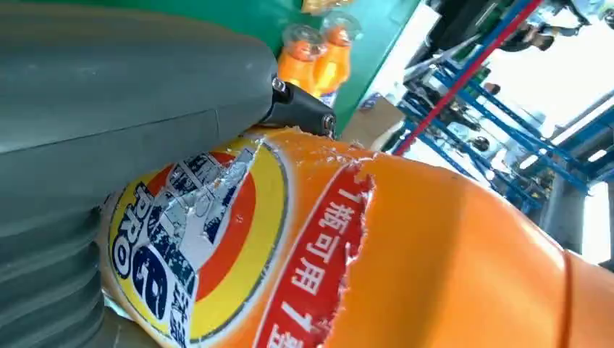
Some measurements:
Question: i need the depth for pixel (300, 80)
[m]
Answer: 0.441 metres

